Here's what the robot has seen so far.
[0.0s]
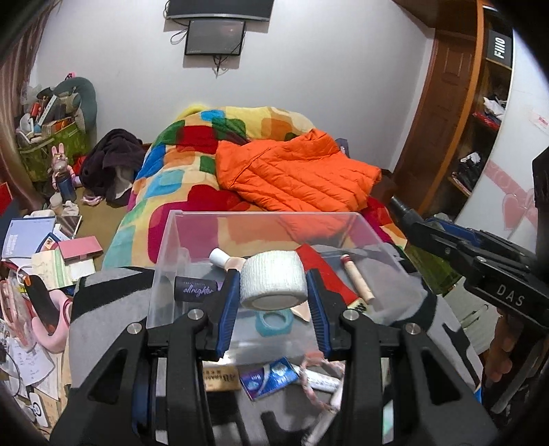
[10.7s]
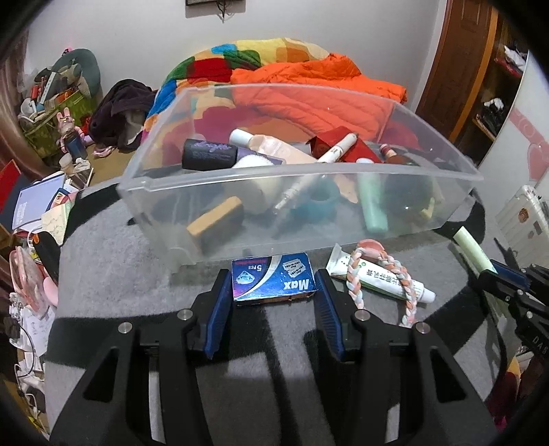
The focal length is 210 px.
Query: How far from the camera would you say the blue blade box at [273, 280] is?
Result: 118 mm
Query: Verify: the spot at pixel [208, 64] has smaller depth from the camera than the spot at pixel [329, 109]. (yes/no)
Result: no
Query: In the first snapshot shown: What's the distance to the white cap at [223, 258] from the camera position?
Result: 256 mm
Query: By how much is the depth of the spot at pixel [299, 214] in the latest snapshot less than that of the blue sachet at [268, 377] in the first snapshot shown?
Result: 43 mm
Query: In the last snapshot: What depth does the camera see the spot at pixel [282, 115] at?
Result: 213 mm
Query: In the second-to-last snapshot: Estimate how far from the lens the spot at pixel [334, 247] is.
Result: 328 mm
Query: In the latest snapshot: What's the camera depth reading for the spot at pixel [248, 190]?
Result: 89 mm
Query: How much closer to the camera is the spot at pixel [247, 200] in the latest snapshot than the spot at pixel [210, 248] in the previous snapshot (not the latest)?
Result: 174 mm
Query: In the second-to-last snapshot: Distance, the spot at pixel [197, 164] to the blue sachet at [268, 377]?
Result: 626 mm
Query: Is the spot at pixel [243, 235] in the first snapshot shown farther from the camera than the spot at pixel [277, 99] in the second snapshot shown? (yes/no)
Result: yes
